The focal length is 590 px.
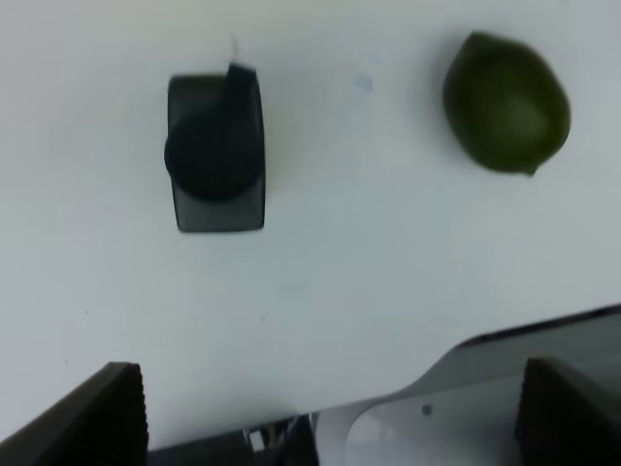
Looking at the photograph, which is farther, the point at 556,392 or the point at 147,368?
the point at 147,368

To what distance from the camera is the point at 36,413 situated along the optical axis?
34.1 centimetres

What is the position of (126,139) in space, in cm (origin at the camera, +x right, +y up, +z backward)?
(-10.4, 5.4, -32.5)

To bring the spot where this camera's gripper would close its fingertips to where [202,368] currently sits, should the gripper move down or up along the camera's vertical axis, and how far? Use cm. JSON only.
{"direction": "down", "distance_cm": 4.8}

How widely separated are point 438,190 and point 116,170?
7.25 inches

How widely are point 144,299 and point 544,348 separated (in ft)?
0.811

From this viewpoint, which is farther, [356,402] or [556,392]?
[356,402]

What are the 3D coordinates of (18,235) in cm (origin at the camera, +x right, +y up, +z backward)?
(-16.2, 0.1, -32.5)

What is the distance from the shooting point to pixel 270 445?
1.185ft

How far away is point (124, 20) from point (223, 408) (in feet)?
0.741

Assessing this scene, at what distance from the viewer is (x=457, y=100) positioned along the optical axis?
0.301 m

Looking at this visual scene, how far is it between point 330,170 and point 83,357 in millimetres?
177

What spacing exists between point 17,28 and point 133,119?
0.073 metres

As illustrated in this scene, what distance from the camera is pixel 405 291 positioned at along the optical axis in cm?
35.7

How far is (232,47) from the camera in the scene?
0.325m

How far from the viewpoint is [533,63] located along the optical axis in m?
0.287

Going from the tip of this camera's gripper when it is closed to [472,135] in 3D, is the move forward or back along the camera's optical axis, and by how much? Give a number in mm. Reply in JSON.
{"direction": "forward", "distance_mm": 175}

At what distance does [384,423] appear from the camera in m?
0.369

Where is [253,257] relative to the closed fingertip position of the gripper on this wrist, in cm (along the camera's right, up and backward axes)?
(-4.0, 1.8, -21.9)

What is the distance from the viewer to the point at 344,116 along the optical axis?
0.337 meters

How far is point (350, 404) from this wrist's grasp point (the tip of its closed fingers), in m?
0.253

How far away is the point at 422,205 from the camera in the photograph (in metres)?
0.350

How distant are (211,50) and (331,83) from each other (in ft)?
0.225

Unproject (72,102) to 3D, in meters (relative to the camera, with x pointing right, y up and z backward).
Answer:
(-0.131, 0.072, -0.319)

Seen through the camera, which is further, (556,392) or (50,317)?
(50,317)
